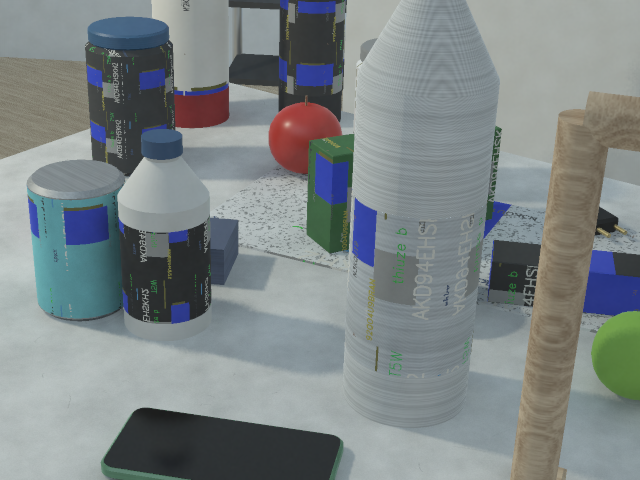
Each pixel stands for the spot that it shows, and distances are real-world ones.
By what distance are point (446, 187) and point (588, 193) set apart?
0.156m

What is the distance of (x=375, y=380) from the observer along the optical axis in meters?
0.709

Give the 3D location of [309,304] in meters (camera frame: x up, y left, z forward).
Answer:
(-0.053, 0.009, 0.869)

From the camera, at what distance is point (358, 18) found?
162.4 centimetres

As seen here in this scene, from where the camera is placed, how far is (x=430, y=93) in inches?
24.32

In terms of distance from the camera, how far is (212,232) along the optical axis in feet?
2.987

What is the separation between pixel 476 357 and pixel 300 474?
8.03 inches

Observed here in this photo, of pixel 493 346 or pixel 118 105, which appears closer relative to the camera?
pixel 493 346

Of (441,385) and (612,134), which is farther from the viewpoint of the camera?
(441,385)

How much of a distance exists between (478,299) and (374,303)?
0.709ft

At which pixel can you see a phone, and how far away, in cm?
(217, 450), 67.5 cm

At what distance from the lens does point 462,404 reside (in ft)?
2.419

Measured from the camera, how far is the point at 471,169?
2.121 feet

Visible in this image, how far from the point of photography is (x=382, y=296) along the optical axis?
26.82 inches

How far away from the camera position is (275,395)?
74.8cm

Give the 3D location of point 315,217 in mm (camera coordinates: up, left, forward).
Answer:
(20, 4, 960)

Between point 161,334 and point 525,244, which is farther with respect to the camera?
point 525,244

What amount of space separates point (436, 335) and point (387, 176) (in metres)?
0.114

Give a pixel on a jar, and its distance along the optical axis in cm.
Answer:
[128, 86], 105.8 cm
